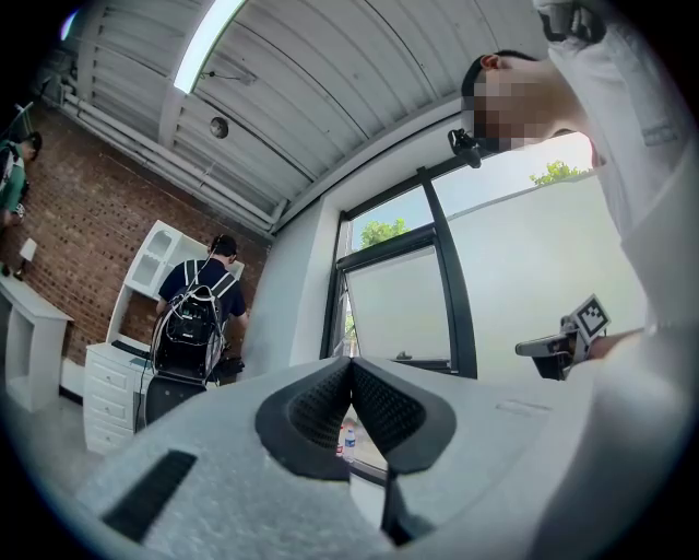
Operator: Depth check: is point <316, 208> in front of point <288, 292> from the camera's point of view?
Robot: no
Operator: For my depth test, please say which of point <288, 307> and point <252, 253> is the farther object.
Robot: point <252, 253>
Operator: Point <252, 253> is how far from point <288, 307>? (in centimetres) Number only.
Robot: 133
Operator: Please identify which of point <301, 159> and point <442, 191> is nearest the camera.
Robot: point <442, 191>
